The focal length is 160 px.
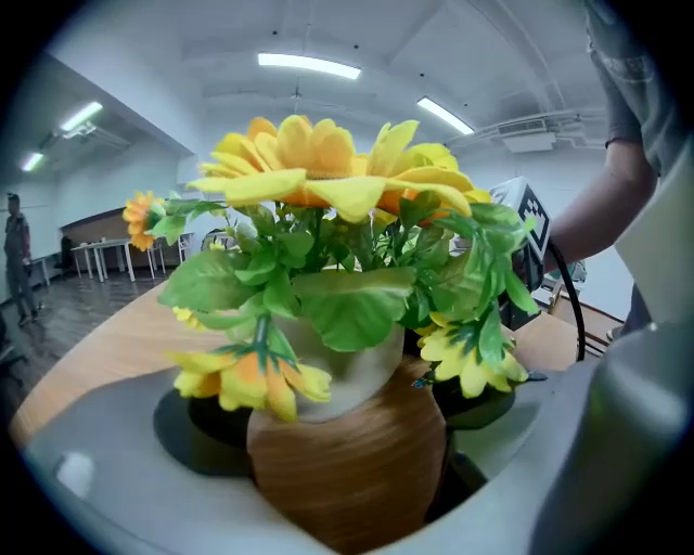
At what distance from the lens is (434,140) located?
277.9cm

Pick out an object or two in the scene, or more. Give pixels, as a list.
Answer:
- pot (348, 477)

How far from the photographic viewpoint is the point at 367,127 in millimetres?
2662

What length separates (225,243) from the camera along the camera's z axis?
8.234 feet

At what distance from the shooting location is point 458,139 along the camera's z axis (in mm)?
2525

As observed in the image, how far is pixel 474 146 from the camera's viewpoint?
274.0 cm

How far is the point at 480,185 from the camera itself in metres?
2.839
